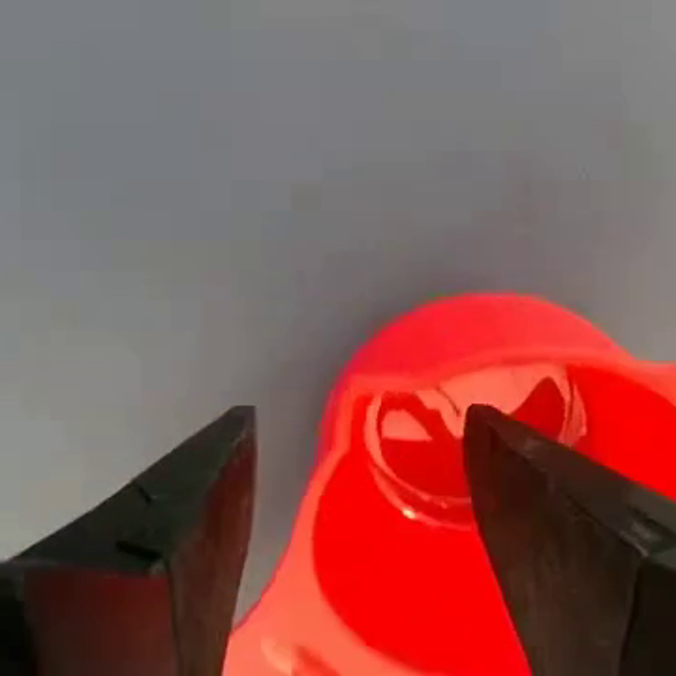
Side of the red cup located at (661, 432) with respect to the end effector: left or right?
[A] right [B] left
A
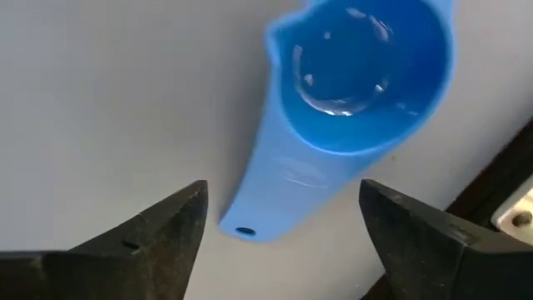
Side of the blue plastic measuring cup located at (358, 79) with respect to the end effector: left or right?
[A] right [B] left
A
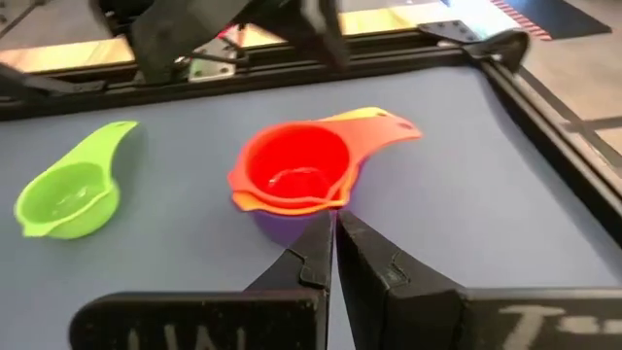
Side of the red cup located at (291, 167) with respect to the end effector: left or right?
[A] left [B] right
A
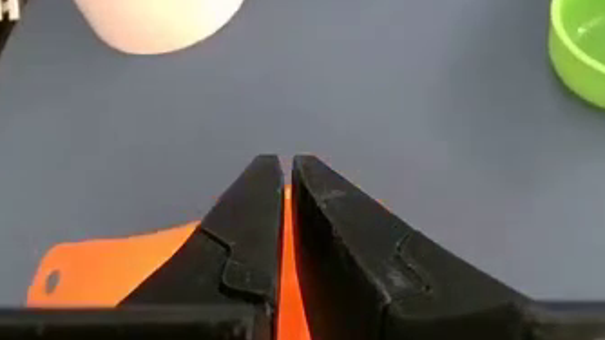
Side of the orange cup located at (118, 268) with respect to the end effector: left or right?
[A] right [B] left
B
